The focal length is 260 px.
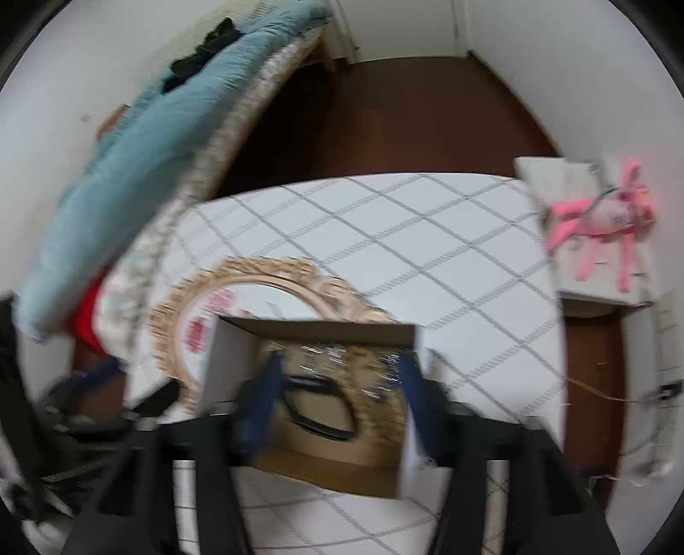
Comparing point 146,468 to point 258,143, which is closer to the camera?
point 146,468

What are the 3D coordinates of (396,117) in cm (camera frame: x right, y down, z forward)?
(26.5, -82.0, 103.3)

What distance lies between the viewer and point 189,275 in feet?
1.128

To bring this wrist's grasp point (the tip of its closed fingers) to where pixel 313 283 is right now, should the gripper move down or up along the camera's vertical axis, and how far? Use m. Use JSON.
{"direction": "up", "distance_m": 0.044}

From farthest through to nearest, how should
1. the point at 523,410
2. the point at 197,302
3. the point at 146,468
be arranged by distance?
1. the point at 197,302
2. the point at 523,410
3. the point at 146,468

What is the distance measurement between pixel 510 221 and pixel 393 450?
0.263 metres

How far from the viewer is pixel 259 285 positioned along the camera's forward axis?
0.299 meters

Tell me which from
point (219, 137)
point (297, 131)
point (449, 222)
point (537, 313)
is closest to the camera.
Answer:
point (537, 313)

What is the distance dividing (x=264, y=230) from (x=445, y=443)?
321mm

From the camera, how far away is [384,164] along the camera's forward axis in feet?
3.027

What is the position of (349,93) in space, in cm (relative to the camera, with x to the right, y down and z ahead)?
(5.5, -116.3, 123.8)

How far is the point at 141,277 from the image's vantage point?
390 millimetres

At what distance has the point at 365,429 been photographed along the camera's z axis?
0.675 feet

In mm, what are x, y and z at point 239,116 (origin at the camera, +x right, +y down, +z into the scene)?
(-283, -490, 584)

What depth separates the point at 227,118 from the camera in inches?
21.82

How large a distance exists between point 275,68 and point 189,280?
3.049 feet

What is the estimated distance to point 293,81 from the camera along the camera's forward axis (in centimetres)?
155.4

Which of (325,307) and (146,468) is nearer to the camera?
(146,468)

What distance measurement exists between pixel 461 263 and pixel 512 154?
958 mm

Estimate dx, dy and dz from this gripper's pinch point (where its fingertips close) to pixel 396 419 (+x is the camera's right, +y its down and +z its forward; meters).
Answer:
(0.047, 0.074, 0.073)

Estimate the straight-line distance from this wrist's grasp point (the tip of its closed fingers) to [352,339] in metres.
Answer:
0.087

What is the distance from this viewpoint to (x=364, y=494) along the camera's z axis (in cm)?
13.0

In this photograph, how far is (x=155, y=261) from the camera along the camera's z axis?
41.0 cm

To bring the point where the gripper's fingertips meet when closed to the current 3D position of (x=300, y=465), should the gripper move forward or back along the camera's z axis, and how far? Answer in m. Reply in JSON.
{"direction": "forward", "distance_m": 0.048}

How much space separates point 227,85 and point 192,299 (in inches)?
23.99

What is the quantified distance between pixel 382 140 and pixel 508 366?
105.8cm

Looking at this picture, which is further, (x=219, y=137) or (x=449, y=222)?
(x=219, y=137)
